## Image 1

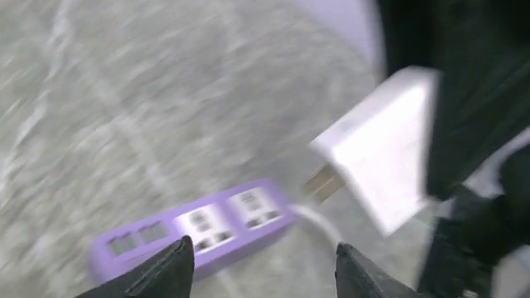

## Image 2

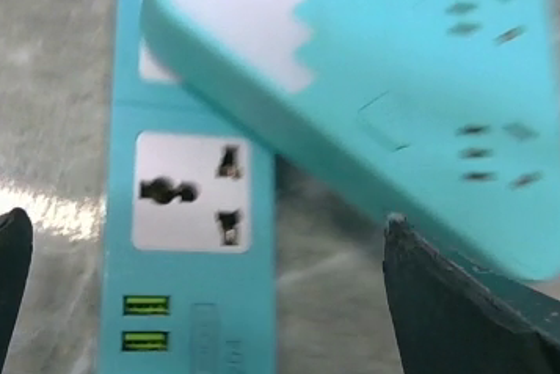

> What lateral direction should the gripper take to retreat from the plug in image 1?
left
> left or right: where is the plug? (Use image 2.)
left
